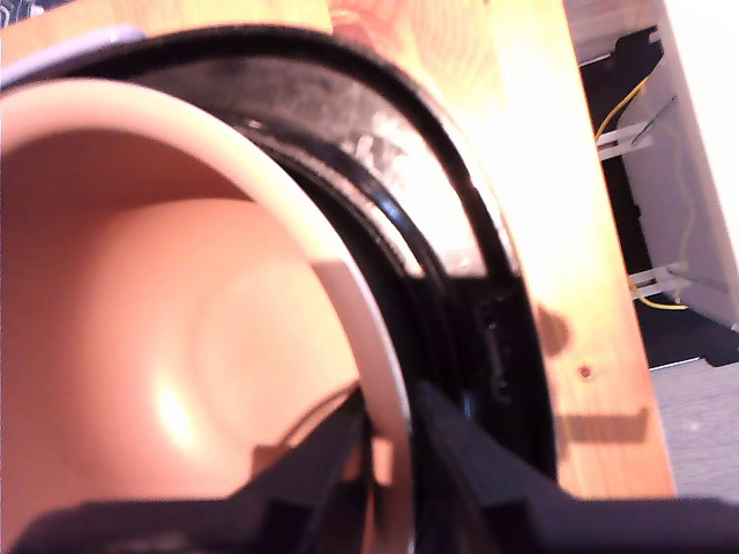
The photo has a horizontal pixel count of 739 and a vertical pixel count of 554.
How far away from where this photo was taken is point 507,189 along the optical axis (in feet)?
0.92

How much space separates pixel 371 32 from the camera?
0.944 ft

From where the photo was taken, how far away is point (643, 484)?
0.917ft

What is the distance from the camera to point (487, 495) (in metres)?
0.08

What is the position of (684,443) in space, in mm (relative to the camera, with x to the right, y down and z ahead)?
(571, 310, 965)

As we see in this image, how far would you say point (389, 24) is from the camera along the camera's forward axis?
28.6 centimetres

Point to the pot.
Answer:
(174, 346)

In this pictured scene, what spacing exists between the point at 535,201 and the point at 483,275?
0.510 ft

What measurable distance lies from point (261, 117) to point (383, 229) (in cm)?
4.8

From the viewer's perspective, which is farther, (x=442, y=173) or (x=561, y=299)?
(x=561, y=299)

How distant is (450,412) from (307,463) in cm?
3.4

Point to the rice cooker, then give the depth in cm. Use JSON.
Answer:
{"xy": [469, 219], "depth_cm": 14.2}

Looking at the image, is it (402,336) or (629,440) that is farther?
(629,440)

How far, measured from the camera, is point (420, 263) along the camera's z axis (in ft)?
0.47

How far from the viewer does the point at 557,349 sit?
0.928ft

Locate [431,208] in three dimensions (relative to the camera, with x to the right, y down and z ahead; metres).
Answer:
(0.016, -0.018, 0.144)

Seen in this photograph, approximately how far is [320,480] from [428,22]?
0.26 metres

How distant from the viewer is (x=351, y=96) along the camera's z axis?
0.15m
